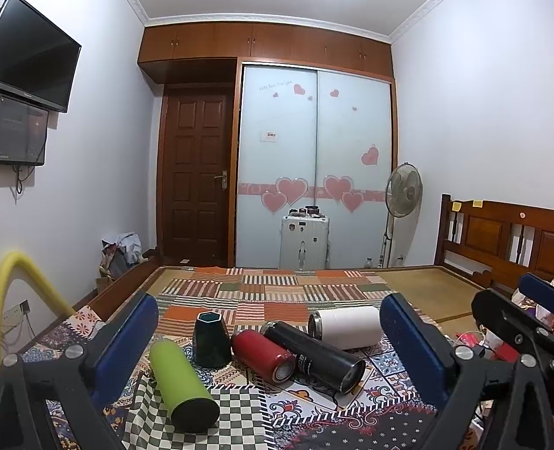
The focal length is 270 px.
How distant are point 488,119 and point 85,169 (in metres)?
2.623

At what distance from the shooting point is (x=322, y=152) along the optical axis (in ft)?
7.618

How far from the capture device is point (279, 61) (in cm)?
211.7

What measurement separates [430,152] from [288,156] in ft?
4.012

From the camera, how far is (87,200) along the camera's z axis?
152.5cm

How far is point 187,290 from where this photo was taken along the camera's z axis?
1.173 m

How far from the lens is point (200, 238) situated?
292.0 centimetres

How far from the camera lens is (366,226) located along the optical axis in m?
2.447

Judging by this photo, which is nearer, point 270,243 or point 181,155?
point 270,243

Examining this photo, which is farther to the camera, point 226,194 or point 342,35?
point 226,194

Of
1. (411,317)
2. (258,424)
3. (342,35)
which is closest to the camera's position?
(411,317)

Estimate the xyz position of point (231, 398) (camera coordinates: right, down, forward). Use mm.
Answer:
(-65, 258, 332)

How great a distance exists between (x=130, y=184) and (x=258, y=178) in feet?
4.093

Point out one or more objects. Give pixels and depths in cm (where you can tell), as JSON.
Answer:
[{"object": "wooden headboard", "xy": [531, 243]}, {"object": "bed", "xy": [422, 287], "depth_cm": 130.5}, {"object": "dark green faceted cup", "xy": [211, 337], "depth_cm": 41.1}]

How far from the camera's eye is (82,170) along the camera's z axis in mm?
1425

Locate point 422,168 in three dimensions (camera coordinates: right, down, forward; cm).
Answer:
(121.6, -46.5, 195.8)

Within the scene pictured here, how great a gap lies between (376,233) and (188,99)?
248.2 cm

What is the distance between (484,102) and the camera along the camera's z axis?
1.136 meters
